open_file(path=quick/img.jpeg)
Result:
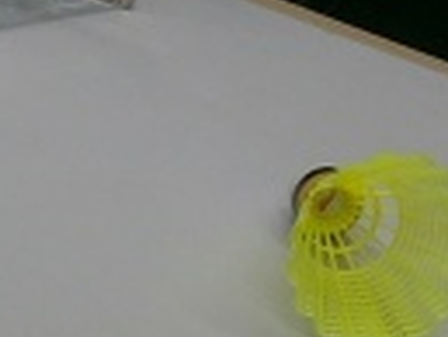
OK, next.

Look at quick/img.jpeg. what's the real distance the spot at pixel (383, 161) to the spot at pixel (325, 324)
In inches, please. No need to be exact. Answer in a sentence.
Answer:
My estimate is 2 in.
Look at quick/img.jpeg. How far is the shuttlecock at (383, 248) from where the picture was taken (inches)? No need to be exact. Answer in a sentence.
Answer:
It's about 11 in away.
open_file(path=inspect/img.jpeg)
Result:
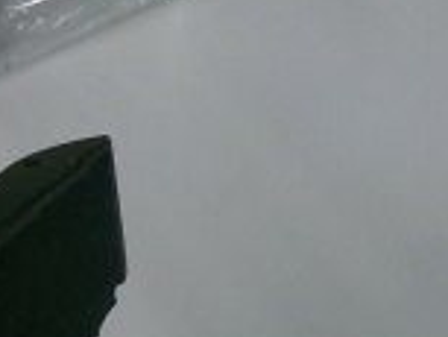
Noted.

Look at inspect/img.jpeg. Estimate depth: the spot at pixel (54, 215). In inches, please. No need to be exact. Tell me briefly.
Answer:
Somewhere near 3 in.
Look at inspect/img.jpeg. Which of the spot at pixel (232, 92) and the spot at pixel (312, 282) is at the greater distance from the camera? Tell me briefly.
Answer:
Probably the spot at pixel (232, 92).
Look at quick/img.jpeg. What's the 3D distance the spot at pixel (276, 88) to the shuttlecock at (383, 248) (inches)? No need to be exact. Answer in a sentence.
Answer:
It comes to 7 in.
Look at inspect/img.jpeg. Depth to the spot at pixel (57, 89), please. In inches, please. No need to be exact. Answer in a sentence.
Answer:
It's about 12 in away.
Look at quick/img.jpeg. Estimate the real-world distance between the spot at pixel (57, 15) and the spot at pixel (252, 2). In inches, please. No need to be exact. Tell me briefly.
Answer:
Roughly 6 in.
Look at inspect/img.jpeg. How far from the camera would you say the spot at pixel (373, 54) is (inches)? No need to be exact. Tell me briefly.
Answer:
12 in from the camera.
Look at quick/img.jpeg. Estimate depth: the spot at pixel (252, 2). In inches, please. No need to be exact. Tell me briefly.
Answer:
22 in or so.
